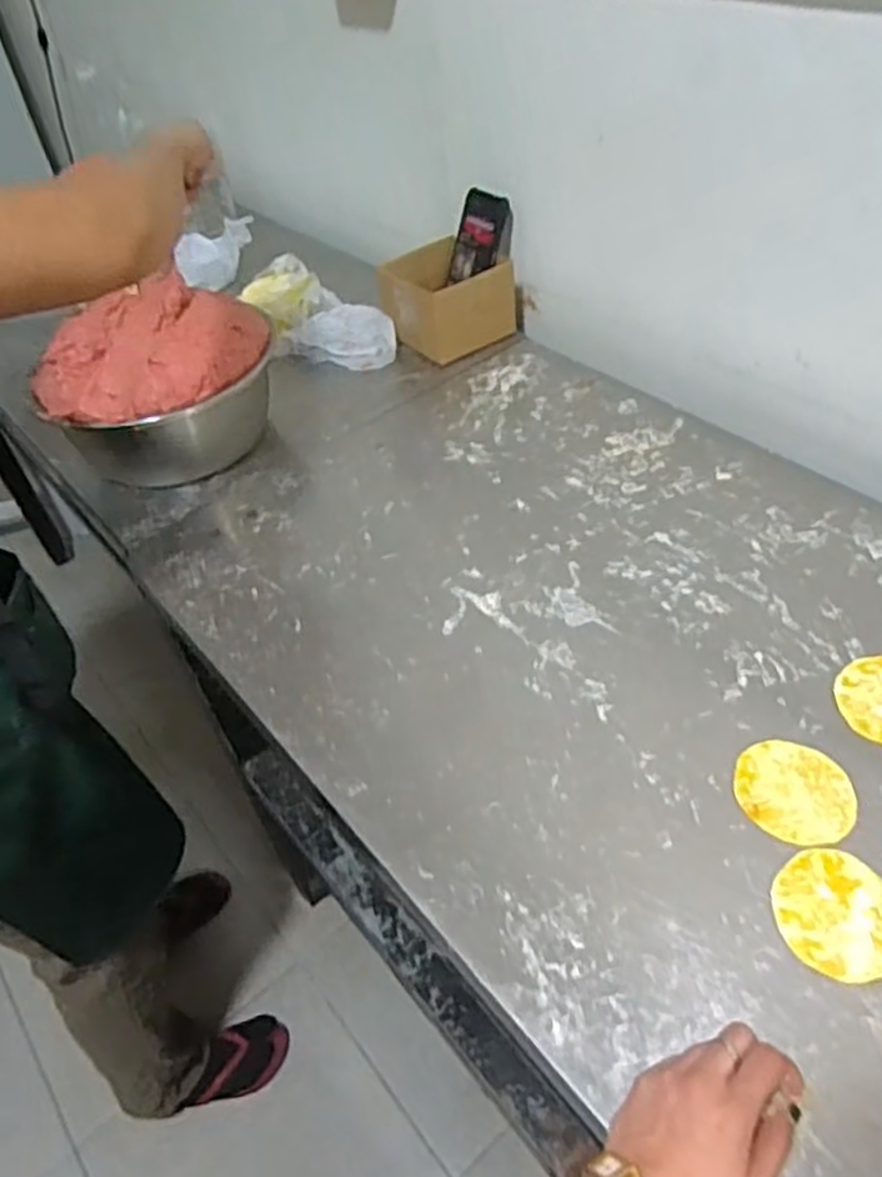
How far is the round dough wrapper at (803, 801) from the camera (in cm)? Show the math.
Endpoints: (733, 793), (856, 794)
True size: about 9.3 cm
Apparent size = sqrt((856 - 733)^2 + (794 - 793)^2) = 123 px
Focal length: about 840 px
Depth = focal length * true size / apparent size = 840 * 9.3 / 123 = 63.5 cm
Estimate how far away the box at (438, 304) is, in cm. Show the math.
Endpoints: (386, 313), (511, 260)
True size: about 18.7 cm
Apparent size = sqrt((511 - 386)^2 + (313 - 260)^2) = 136 px
Depth = focal length * true size / apparent size = 840 * 18.7 / 136 = 115.5 cm
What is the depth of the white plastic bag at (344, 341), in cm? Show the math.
Endpoints: (279, 339), (397, 353)
True size: about 16.5 cm
Apparent size = sqrt((397 - 279)^2 + (353 - 339)^2) = 119 px
Depth = focal length * true size / apparent size = 840 * 16.5 / 119 = 116.5 cm
